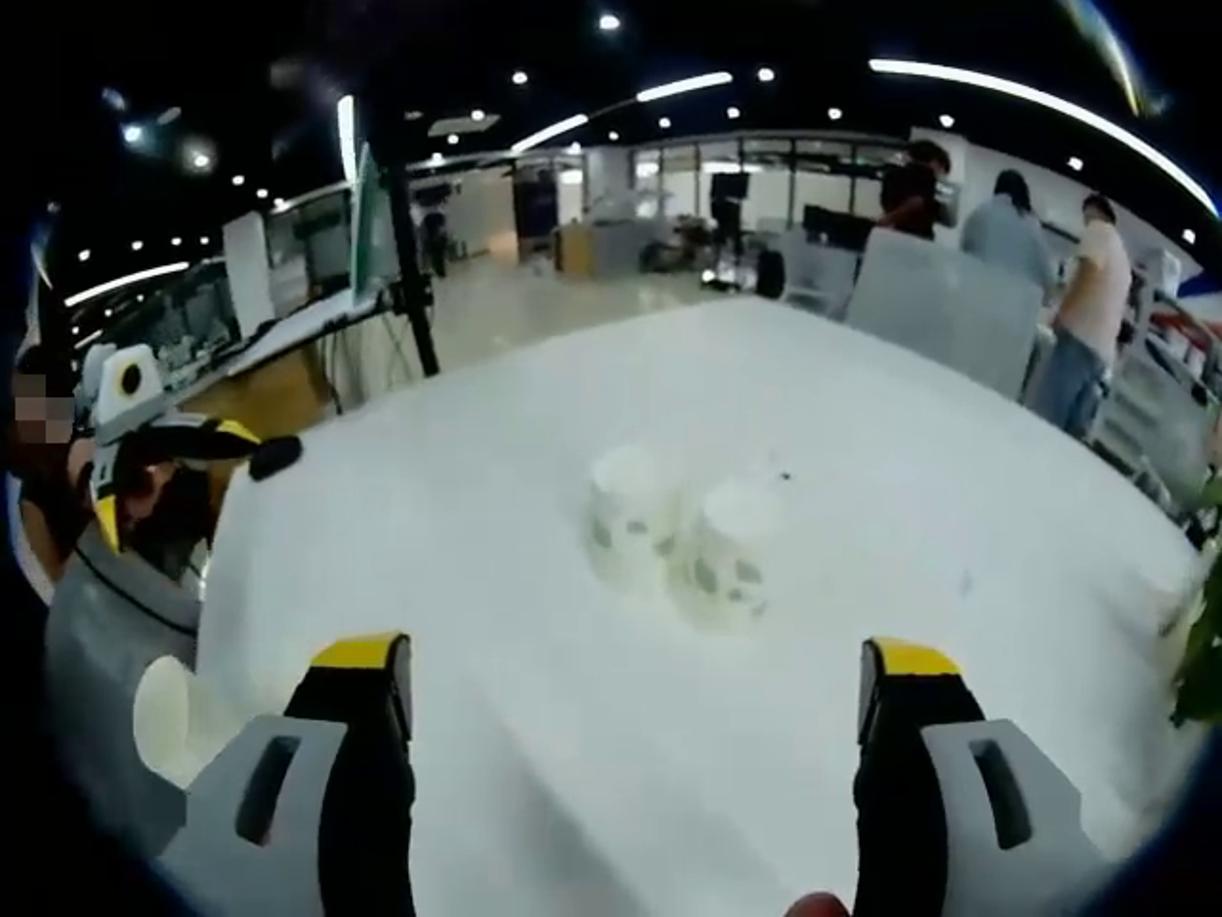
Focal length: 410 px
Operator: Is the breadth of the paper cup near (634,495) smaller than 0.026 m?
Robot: no
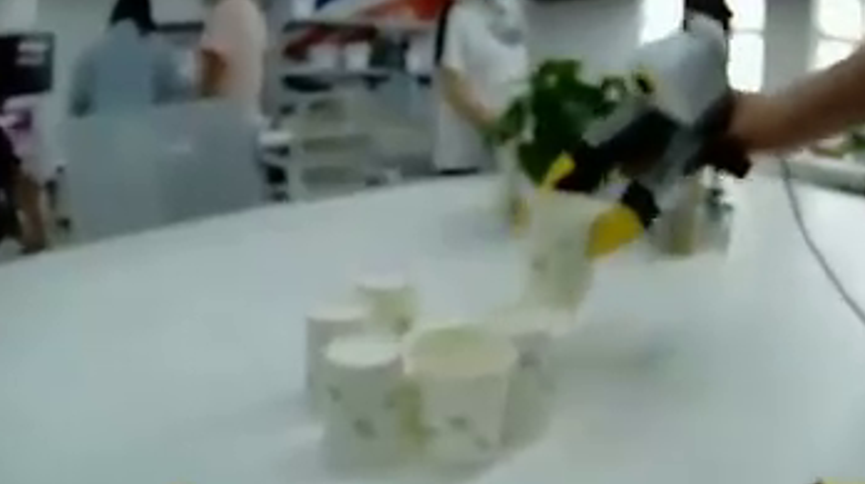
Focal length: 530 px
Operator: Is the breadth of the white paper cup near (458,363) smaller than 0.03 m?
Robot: no
